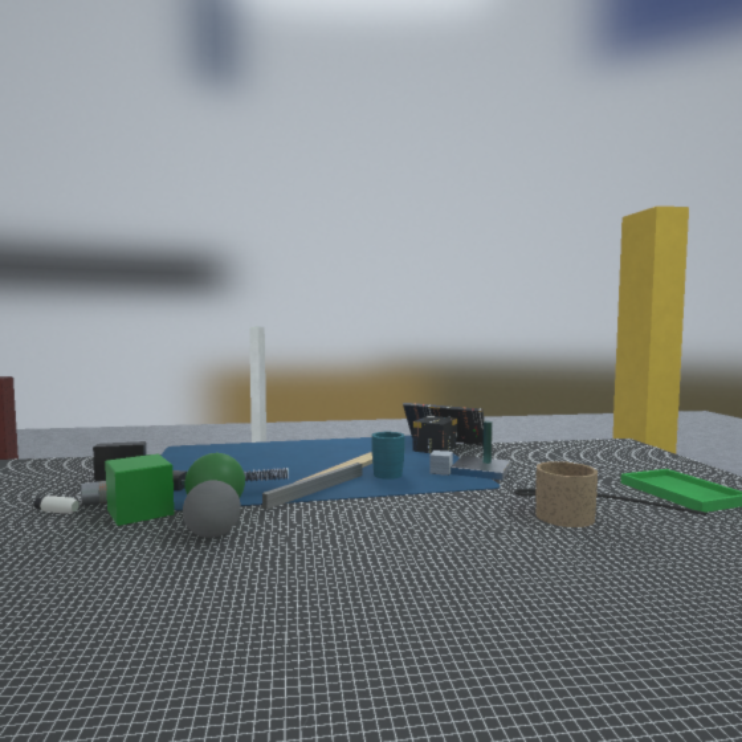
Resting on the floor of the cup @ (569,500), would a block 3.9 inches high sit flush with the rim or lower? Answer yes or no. No.
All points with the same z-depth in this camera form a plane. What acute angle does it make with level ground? Approx. 85°.
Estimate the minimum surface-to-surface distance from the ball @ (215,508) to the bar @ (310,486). Approx. 2.2 inches.
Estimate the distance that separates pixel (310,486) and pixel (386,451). Approx. 4.7 inches.
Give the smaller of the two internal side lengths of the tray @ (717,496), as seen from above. Approx. 2.8 inches.
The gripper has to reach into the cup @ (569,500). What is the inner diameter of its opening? Approx. 2.2 inches.
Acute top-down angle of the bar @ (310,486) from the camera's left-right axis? Approx. 52°.
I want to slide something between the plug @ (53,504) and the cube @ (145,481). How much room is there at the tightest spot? Approx. 1.3 inches.
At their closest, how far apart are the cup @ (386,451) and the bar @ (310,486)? Approx. 0.6 inches.
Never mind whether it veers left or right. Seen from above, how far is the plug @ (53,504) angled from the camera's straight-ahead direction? Approx. 78°.
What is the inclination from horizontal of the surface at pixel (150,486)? Approx. 90°.
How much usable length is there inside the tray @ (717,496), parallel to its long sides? Approx. 4.4 inches.
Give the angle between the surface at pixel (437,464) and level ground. Approx. 90°.
